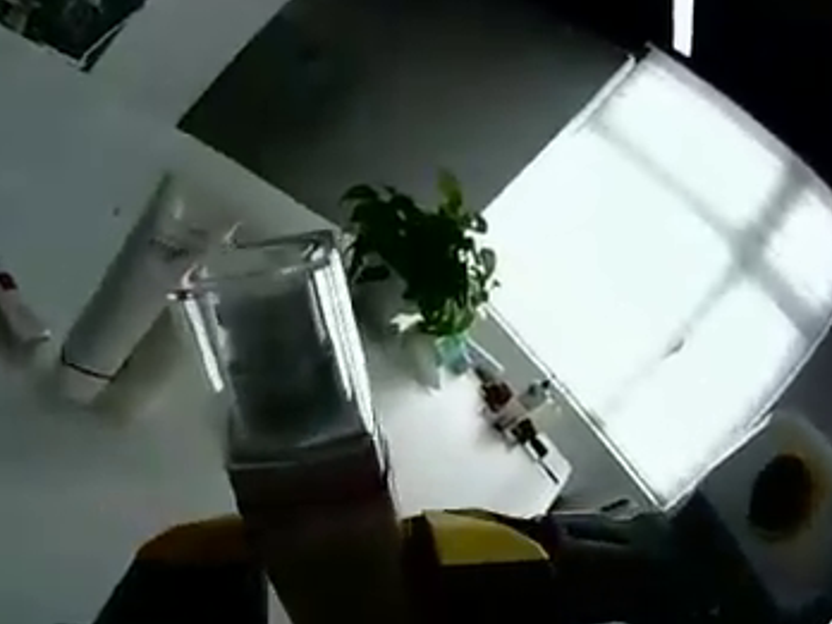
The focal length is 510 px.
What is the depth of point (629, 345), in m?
2.11
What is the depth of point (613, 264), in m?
2.23
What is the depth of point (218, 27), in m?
2.65
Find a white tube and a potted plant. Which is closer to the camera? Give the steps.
White tube: pixel (175, 233), depth ≈ 28.6 cm
Potted plant: pixel (419, 261), depth ≈ 104.4 cm
Comparison: 28.6 < 104.4
Closer: white tube
